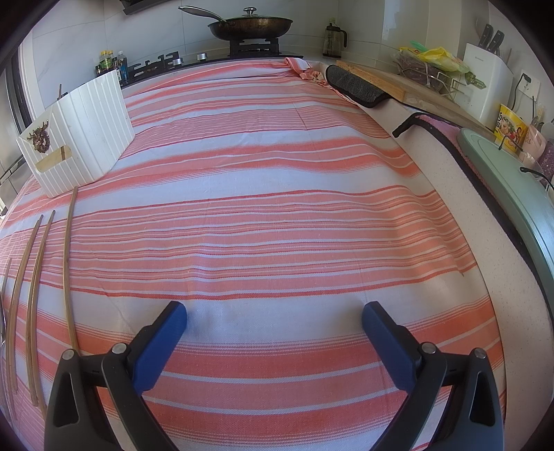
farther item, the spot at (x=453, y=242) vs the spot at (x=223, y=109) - The spot at (x=223, y=109)
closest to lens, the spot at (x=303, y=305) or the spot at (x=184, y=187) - The spot at (x=303, y=305)
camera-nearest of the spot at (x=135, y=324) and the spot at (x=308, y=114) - The spot at (x=135, y=324)
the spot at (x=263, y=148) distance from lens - 202 mm
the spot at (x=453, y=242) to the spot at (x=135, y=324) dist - 232 mm
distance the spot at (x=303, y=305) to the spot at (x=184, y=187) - 137 mm
